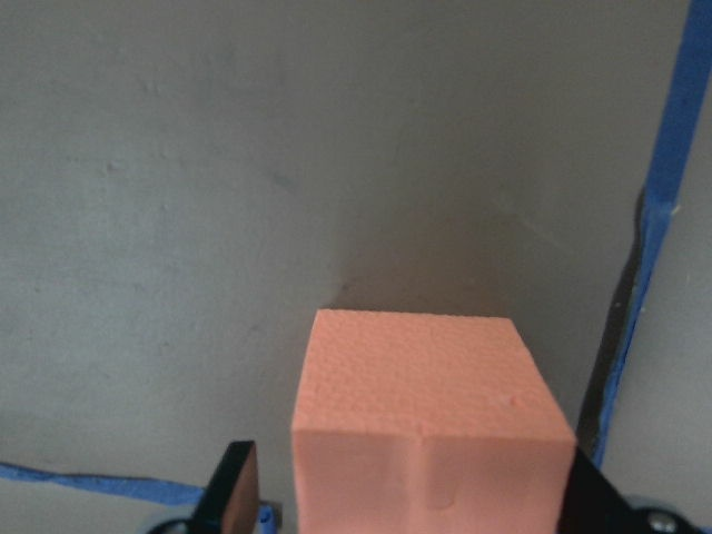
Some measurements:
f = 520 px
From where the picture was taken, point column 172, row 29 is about 13.8 centimeters away.
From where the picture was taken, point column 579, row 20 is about 13.4 centimeters away.
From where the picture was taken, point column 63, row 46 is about 14.0 centimeters away.
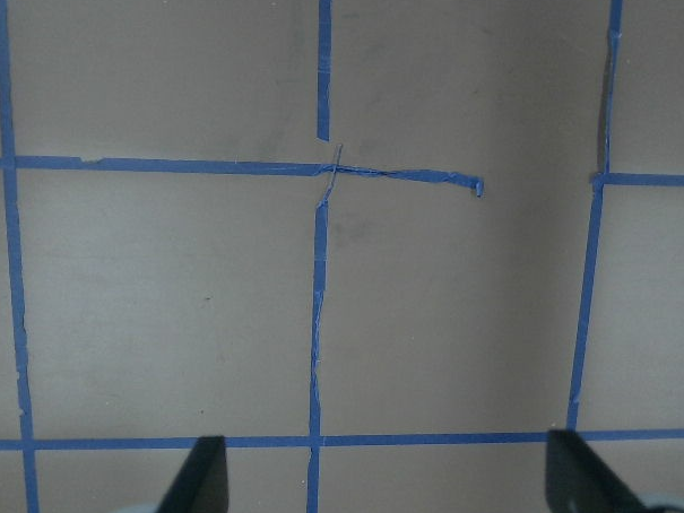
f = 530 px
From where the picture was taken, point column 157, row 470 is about 46.7 centimeters away.
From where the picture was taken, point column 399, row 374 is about 46.9 centimeters away.
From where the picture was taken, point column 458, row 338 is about 46.8 centimeters away.
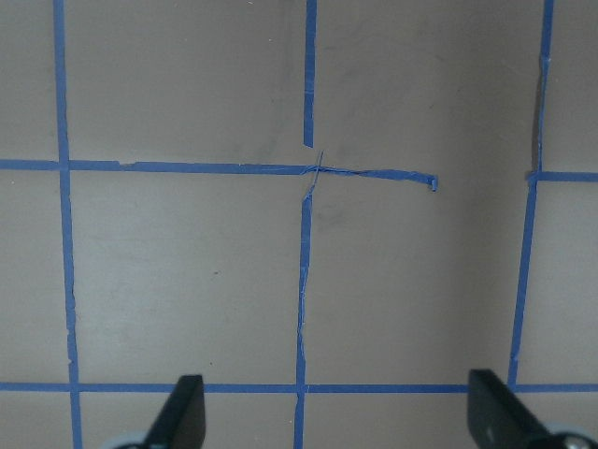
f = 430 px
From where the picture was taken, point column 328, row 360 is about 48.1 centimeters away.
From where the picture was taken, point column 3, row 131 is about 42.8 centimeters away.
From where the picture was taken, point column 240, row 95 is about 43.2 centimeters away.
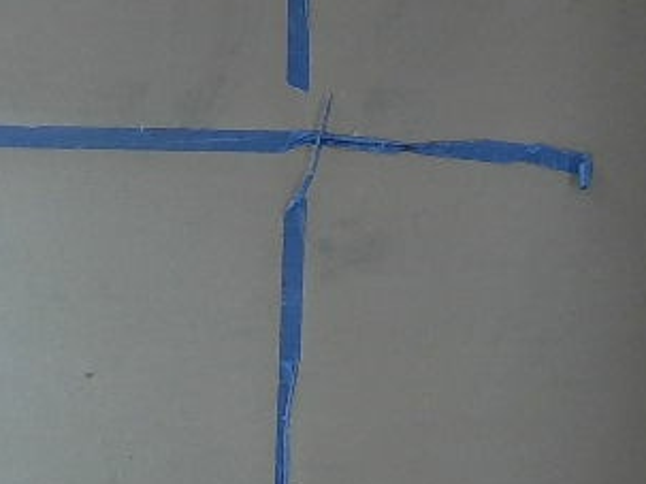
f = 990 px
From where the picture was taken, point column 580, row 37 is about 45.4 centimeters away.
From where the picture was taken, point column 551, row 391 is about 47.6 centimeters away.
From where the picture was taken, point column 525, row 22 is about 45.1 centimeters away.
